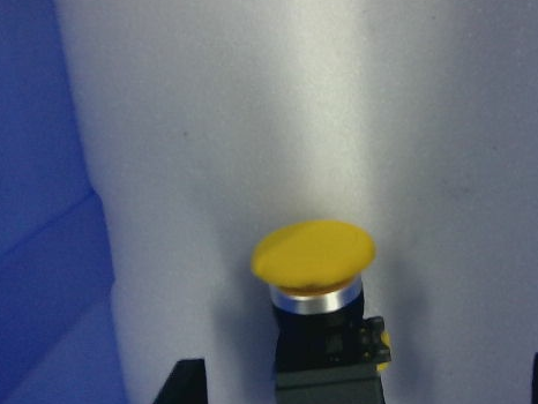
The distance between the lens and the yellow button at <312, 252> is 0.166 m.
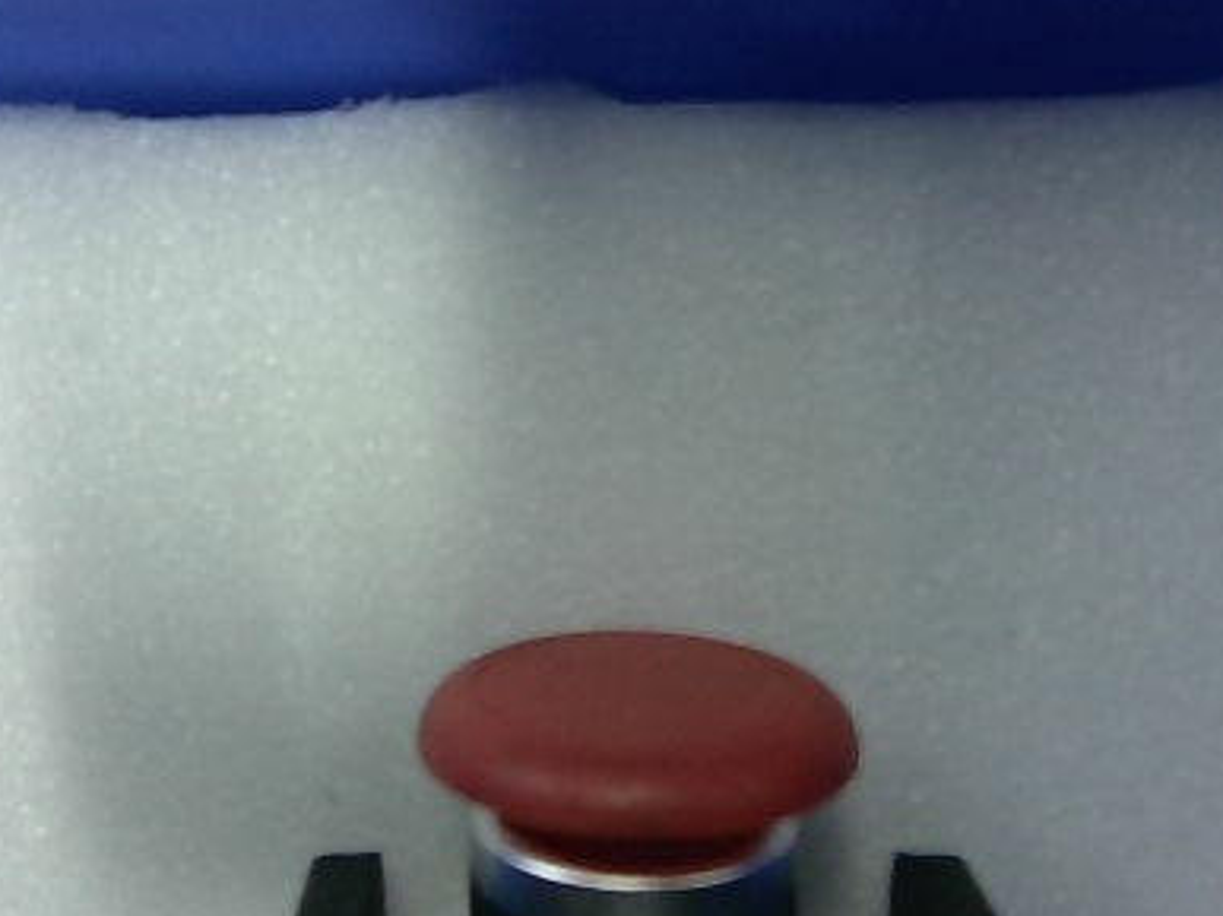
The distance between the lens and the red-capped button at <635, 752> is 0.133 m.
